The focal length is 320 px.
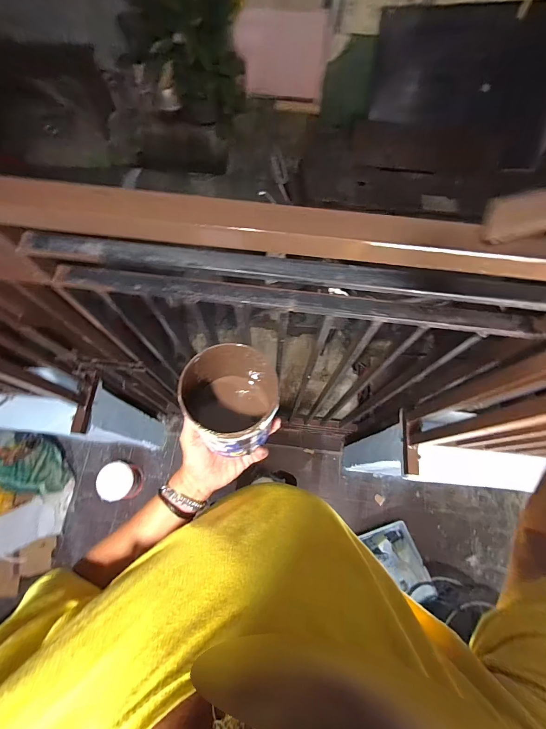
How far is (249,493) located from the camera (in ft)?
1.435

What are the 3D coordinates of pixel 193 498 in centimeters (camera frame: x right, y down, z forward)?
(-10.8, 18.3, 43.7)

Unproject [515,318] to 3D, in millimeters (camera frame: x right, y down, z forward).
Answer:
(421, -80, 556)

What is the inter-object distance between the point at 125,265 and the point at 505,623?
2.021 feet

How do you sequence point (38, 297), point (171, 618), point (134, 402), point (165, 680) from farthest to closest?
point (134, 402)
point (38, 297)
point (171, 618)
point (165, 680)

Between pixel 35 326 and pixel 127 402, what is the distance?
59.5 centimetres

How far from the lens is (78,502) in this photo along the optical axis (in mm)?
1718

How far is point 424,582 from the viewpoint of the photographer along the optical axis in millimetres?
1622

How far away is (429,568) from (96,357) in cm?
184.3

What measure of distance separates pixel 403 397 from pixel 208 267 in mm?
1220

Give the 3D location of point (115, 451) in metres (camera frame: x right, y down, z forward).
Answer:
(-0.899, 0.495, 1.829)

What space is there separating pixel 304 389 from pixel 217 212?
5.490 ft

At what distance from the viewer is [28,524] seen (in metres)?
1.583

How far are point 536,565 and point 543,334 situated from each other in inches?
15.43

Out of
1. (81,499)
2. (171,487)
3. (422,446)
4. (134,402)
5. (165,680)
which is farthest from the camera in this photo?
(81,499)

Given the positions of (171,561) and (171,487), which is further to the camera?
(171,487)

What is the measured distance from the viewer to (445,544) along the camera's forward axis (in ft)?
5.701

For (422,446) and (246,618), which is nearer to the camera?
(246,618)

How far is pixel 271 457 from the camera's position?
6.228 ft

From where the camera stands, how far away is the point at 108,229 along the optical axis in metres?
0.459

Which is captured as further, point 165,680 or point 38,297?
point 38,297

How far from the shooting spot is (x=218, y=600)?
0.802 ft

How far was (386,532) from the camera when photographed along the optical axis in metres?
1.780
